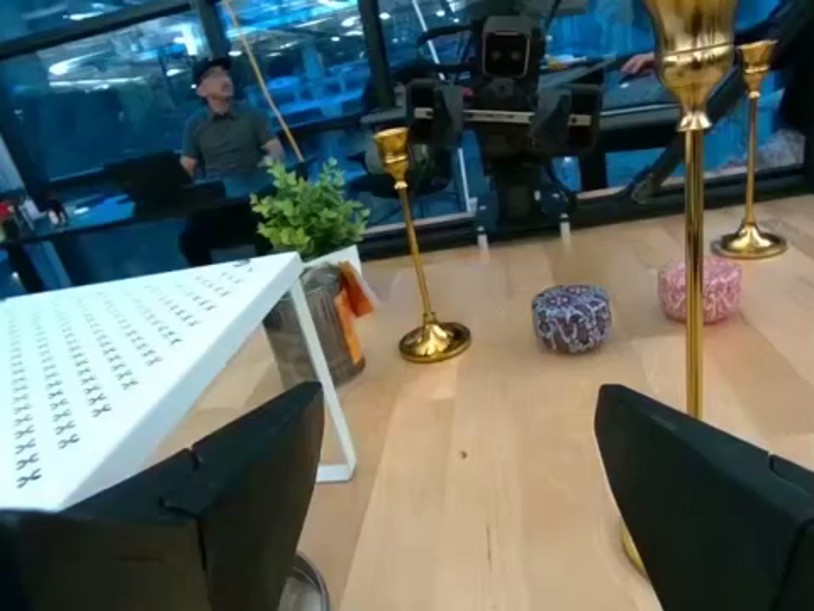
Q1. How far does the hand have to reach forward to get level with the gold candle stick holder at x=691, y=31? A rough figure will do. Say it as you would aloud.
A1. eleven centimetres

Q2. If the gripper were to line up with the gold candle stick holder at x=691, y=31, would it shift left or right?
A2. right

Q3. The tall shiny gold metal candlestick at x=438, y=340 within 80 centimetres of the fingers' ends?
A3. yes

